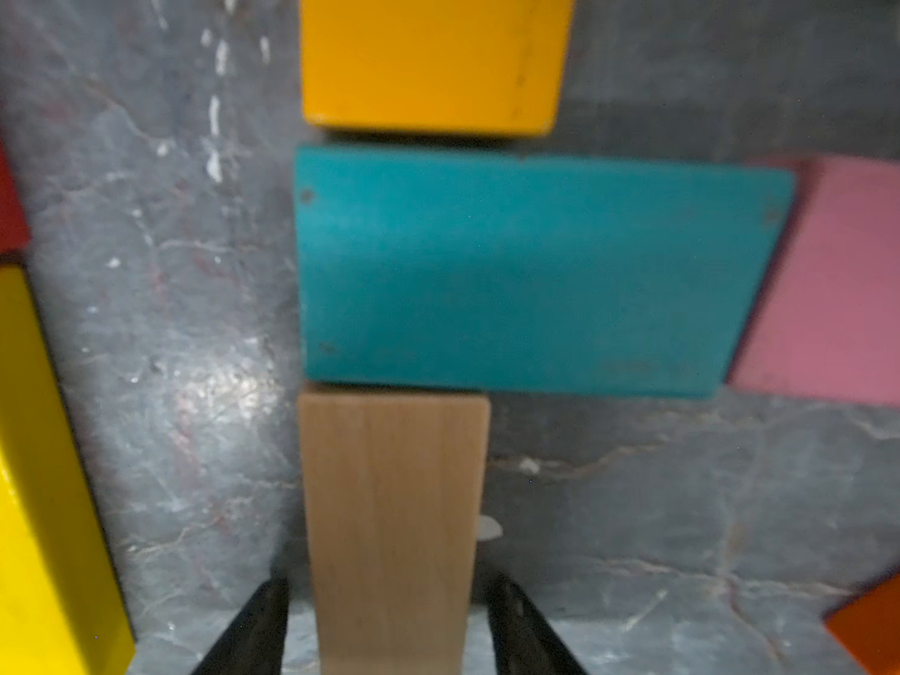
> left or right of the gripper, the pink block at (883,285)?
right
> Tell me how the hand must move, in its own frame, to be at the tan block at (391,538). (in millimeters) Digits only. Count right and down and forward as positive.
(-2, -30, -10)
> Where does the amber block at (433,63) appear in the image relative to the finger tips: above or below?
above
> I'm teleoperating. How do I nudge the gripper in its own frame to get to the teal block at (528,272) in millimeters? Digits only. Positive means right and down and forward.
(+16, -74, -10)
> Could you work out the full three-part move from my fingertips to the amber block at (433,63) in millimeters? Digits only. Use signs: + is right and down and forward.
(+3, -95, -8)
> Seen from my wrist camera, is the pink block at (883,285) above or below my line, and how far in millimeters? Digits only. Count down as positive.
-73
